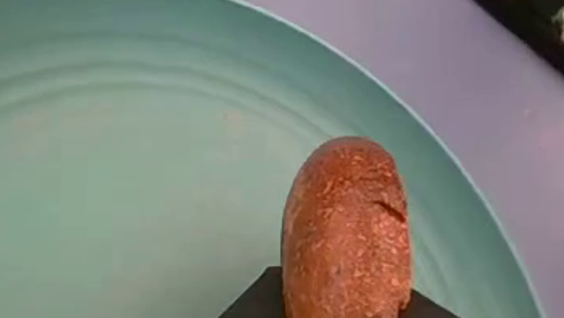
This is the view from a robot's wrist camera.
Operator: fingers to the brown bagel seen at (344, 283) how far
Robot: 26 mm
